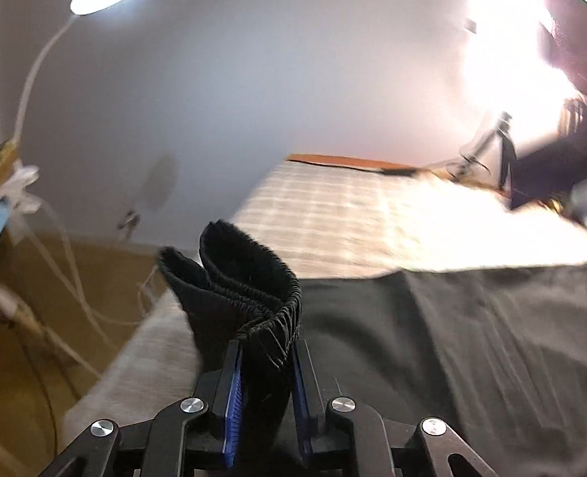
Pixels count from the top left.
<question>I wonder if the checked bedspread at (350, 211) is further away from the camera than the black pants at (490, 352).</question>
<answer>yes</answer>
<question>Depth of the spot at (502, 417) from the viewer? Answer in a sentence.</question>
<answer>Looking through the camera, the spot at (502, 417) is about 5.0 inches away.</answer>
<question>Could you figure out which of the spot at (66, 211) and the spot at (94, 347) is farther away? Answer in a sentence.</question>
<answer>Of the spot at (66, 211) and the spot at (94, 347), the more remote from the camera is the spot at (66, 211).</answer>
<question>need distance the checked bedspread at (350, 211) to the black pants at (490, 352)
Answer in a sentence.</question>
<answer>The Euclidean distance from the checked bedspread at (350, 211) to the black pants at (490, 352) measures 9.1 inches.</answer>
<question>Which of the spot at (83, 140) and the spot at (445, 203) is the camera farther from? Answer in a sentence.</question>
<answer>Of the spot at (83, 140) and the spot at (445, 203), the more remote from the camera is the spot at (83, 140).</answer>
